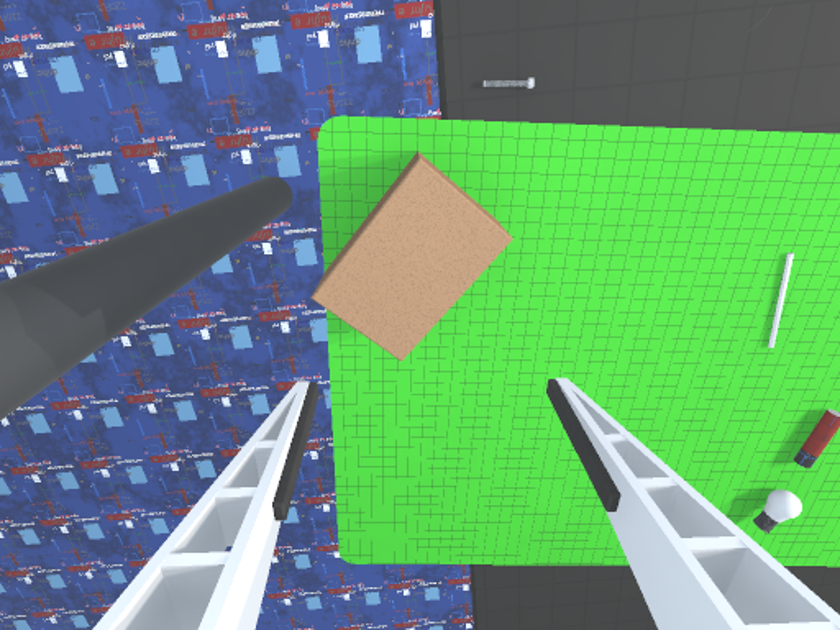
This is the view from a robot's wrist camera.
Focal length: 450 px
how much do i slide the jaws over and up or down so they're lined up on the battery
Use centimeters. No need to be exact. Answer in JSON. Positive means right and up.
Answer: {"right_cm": 28, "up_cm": -14}
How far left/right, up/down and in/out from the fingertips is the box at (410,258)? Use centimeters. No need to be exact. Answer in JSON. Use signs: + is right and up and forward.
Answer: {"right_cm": 0, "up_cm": 1, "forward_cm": 10}
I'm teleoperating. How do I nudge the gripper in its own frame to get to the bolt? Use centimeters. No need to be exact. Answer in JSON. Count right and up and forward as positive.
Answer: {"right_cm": 5, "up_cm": 8, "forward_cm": 15}
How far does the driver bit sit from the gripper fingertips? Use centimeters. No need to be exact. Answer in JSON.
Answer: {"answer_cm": 26}
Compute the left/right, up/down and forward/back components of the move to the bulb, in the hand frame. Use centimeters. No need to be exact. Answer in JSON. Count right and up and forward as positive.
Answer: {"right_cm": 26, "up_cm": -19, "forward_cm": 12}
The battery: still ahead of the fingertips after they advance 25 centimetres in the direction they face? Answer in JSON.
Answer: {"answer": false}
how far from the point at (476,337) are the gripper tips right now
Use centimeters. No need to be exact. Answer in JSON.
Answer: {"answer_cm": 16}
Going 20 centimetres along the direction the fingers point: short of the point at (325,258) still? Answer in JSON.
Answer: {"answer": false}
